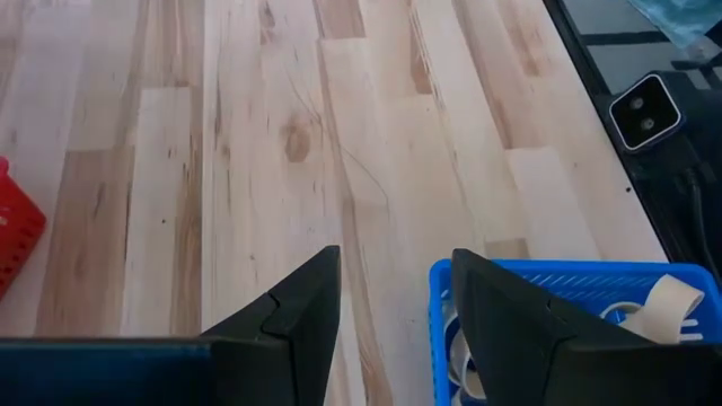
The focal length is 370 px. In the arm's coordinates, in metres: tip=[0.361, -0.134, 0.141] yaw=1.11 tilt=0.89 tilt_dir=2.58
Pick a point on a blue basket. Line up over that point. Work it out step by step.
Blue basket: pixel (595, 283)
Going straight down, the gripper lands at: (354, 344)
Gap right in the picture ≈ 0.124 m
Gap up in the picture ≈ 0.025 m
Picture right, in the arm's axes = (cos(yaw), sin(yaw)) = (cos(1.11), sin(1.11)) = (0.445, 0.896)
Picture up, in the arm's axes = (-sin(yaw), cos(yaw)) = (-0.896, 0.445)
Move = gap right · picture right + gap up · picture up = 0.124 · (0.445, 0.896) + 0.025 · (-0.896, 0.445) = (0.033, 0.122) m
Target = tip + move = (0.361, -0.134) + (0.033, 0.122) = (0.394, -0.012) m
Distance to move = √(0.033² + 0.122²) = 0.126 m
Lined up before the move (within 0.02 m)? 0.126 ≥ 0.02, so no
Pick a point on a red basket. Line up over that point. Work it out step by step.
Red basket: pixel (20, 215)
Going straight down, the gripper lands at: (354, 344)
Gap right in the picture ≈ -0.189 m
Gap up in the picture ≈ 0.056 m
Picture right, in the arm's axes = (cos(yaw), sin(yaw)) = (cos(1.11), sin(1.11)) = (0.445, 0.896)
Picture up, in the arm's axes = (-sin(yaw), cos(yaw)) = (-0.896, 0.445)
Move = gap right · picture right + gap up · picture up = -0.189 · (0.445, 0.896) + 0.056 · (-0.896, 0.445) = (-0.134, -0.144) m
Target = tip + move = (0.361, -0.134) + (-0.134, -0.144) = (0.227, -0.278) m
Distance to move = √((-0.134)² + (-0.144)²) = 0.197 m
Lined up before the move (within 0.02 m)? 0.197 ≥ 0.02, so no
